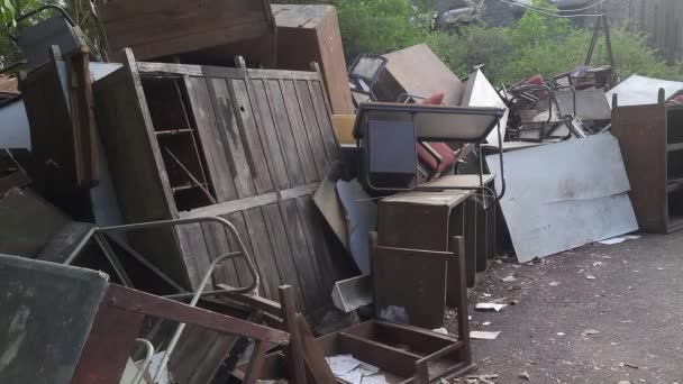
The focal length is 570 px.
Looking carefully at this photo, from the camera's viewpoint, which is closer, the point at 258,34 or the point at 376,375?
the point at 376,375

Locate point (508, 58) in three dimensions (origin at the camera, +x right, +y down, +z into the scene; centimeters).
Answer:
(410, -327, 1402)

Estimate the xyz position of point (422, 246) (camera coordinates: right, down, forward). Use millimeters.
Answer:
(515, 345, 3605)

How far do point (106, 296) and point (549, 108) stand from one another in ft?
20.3

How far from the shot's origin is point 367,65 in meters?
7.17

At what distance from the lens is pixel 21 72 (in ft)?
13.7

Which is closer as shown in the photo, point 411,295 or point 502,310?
point 411,295

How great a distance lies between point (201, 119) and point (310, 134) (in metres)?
1.07

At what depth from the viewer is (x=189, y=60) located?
4504 mm

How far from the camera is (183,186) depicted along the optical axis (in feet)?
11.5

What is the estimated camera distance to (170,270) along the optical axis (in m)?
3.31

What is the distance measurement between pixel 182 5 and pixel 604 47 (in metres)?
12.2

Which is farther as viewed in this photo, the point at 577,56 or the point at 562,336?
the point at 577,56

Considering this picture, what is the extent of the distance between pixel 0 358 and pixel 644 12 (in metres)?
19.0

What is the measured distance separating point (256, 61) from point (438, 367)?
2.86 m

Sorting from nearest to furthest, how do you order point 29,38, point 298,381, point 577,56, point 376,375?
point 298,381
point 376,375
point 29,38
point 577,56

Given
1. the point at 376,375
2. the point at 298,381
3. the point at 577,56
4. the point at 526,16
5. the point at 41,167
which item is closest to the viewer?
the point at 298,381

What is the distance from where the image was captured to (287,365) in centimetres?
264

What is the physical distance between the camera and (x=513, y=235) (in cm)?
532

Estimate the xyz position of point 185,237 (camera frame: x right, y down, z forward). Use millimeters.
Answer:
(-880, 257, 3223)

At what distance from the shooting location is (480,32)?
1438 cm

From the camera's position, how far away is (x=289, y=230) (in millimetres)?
3924

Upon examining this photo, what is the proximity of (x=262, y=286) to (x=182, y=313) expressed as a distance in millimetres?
1868
